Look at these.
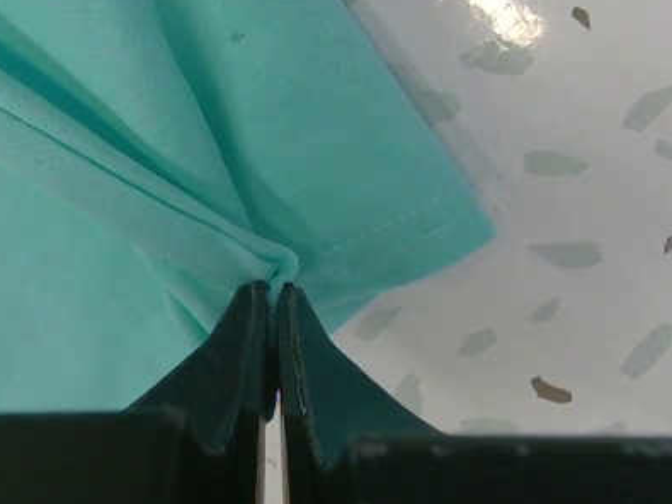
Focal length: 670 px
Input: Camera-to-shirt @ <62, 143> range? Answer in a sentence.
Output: In this image, the depth of the shirt @ <62, 143> is roughly 15.5 centimeters.
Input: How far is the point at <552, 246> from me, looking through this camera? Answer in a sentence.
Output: Measured from the camera, the point at <552, 246> is 17.7 centimeters away.
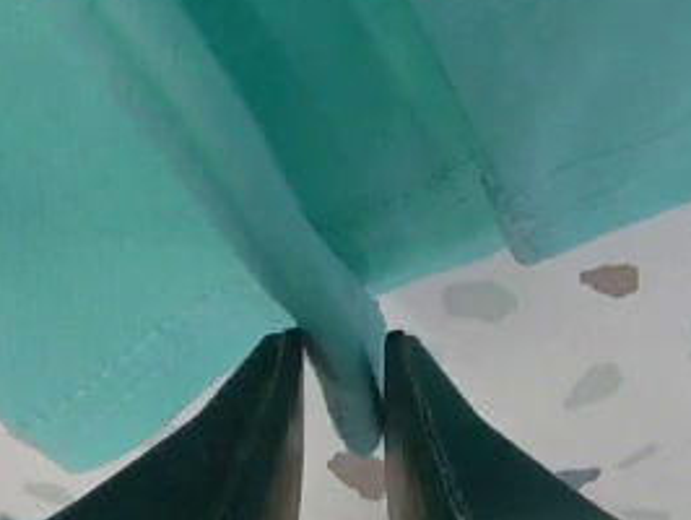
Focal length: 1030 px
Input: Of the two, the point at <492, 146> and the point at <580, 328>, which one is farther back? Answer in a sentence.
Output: Comparing the point at <492, 146> with the point at <580, 328>, the object at greater depth is the point at <580, 328>.
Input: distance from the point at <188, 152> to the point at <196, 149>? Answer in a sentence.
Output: The point at <188, 152> and the point at <196, 149> sit about 0.1 centimeters from each other.
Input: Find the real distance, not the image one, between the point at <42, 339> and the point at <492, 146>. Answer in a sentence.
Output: The 3D distance between the point at <42, 339> and the point at <492, 146> comes to 8.6 centimeters.
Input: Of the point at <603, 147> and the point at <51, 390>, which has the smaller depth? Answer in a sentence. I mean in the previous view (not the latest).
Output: Out of the point at <603, 147> and the point at <51, 390>, closest to the camera is the point at <603, 147>.
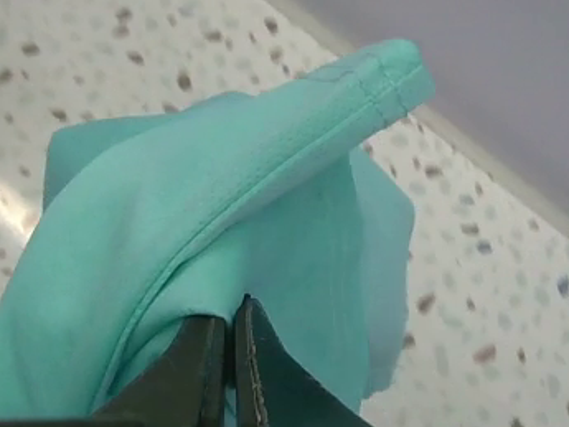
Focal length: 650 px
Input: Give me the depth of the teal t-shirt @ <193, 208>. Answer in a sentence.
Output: The depth of the teal t-shirt @ <193, 208> is 13.6 centimeters.
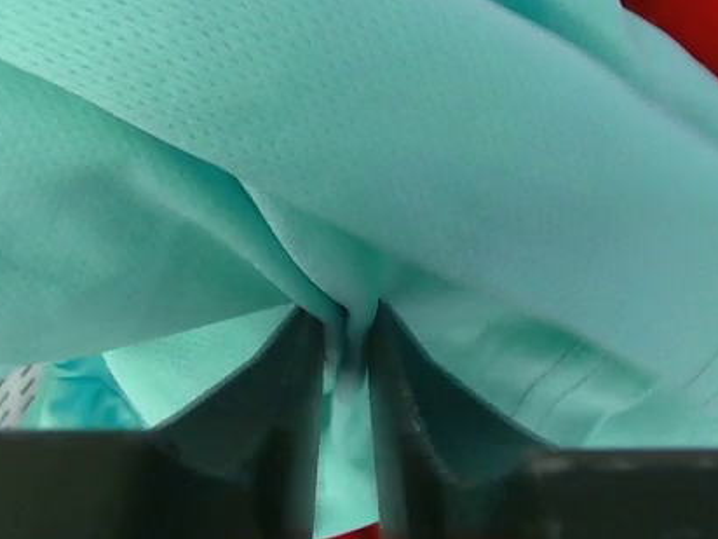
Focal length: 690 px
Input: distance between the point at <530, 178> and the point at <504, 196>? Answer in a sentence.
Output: Taking depth into account, the point at <530, 178> and the point at <504, 196> are 0.5 centimeters apart.
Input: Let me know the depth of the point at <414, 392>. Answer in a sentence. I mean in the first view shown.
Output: From the lens, the point at <414, 392> is about 20.0 centimeters away.
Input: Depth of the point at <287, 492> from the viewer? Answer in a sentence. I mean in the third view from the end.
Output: The camera is separated from the point at <287, 492> by 10.5 centimeters.
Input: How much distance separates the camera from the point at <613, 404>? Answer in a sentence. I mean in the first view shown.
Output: The distance from the camera to the point at <613, 404> is 20.3 centimeters.
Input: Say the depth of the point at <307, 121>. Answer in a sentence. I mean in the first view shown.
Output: The picture puts the point at <307, 121> at a depth of 15.6 centimeters.
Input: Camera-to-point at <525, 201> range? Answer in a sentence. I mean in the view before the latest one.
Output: The range from the camera to the point at <525, 201> is 71.7 centimeters.
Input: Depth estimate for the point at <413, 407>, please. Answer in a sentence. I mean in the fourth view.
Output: The point at <413, 407> has a depth from the camera of 8.9 centimeters.
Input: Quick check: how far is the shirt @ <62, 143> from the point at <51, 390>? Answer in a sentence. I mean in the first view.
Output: distance from the shirt @ <62, 143> to the point at <51, 390> is roughly 8.5 centimeters
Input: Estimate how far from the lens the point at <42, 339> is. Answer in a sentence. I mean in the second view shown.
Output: The range from the camera to the point at <42, 339> is 17.4 centimeters.
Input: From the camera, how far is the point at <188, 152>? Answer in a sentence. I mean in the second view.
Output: The point at <188, 152> appears at a camera distance of 13.6 centimeters.
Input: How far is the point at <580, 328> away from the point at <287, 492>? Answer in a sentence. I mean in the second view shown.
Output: The point at <580, 328> and the point at <287, 492> sit about 10.0 centimeters from each other.
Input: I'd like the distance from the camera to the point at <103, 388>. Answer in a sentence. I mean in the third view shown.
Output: The camera is separated from the point at <103, 388> by 13.1 centimeters.
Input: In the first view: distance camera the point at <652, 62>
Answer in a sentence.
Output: The depth of the point at <652, 62> is 15.3 centimeters.
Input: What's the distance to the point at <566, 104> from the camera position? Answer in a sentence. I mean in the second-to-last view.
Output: The point at <566, 104> sits 62.9 centimeters from the camera.
